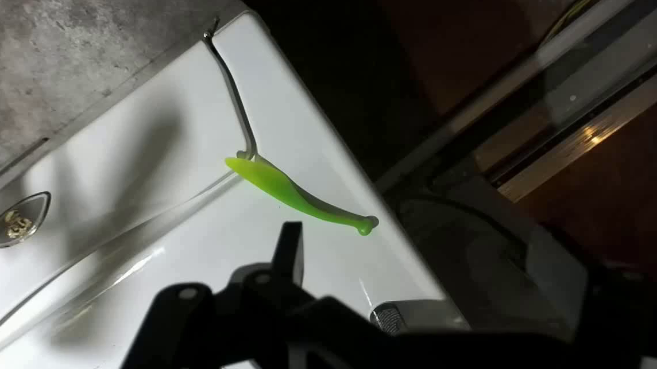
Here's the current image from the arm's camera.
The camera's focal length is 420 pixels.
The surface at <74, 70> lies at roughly 4 feet from the camera.
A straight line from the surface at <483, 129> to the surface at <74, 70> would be 4 feet long.
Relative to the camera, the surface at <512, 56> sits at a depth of 5 feet.
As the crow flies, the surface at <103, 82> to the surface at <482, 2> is 4 feet.
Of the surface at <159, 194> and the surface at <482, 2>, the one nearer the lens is the surface at <159, 194>.
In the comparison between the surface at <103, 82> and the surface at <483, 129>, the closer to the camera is the surface at <103, 82>.
